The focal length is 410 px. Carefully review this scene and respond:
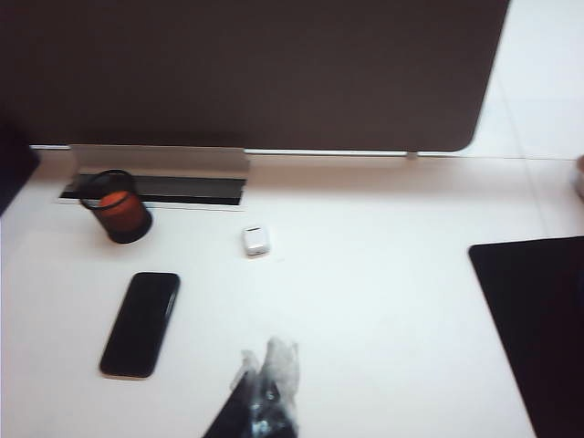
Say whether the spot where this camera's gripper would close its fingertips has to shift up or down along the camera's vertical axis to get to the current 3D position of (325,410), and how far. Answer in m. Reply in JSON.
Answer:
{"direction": "down", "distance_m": 0.208}

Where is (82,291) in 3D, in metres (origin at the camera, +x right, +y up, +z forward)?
(-0.351, -0.121, 0.683)

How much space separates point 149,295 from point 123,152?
0.334 m

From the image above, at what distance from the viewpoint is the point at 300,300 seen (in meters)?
0.633

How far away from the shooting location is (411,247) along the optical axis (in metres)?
0.675

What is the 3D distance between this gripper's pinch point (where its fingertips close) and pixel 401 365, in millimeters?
510

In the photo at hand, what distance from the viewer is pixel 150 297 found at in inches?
25.63

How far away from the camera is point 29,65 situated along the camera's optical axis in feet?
2.403

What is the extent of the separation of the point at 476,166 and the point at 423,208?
149 mm

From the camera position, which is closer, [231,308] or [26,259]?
[231,308]

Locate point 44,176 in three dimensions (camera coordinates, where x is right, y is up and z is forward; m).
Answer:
(-0.532, 0.086, 0.878)

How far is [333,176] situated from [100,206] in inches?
16.31

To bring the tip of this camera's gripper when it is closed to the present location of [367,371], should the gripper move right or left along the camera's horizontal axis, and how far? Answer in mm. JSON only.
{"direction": "right", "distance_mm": 102}

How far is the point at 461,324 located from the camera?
0.585 m

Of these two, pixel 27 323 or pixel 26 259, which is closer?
pixel 27 323

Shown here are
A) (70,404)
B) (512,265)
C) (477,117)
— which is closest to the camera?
(70,404)

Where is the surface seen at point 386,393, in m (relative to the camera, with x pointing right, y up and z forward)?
(0.115, -0.227, 0.536)

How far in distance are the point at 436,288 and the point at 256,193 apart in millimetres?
363

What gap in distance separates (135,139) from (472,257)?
0.675m

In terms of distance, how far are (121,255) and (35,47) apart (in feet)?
1.245

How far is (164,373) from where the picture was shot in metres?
0.582

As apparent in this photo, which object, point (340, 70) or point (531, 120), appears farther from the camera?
point (531, 120)

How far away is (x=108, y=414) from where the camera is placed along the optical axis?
0.554 m

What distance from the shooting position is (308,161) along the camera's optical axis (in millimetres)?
830

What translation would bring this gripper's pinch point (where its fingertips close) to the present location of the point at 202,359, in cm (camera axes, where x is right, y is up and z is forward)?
(-12.6, -16.4, 49.3)

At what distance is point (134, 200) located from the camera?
2.336 ft

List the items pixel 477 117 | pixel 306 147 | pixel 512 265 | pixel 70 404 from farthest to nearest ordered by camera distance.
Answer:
1. pixel 306 147
2. pixel 477 117
3. pixel 512 265
4. pixel 70 404
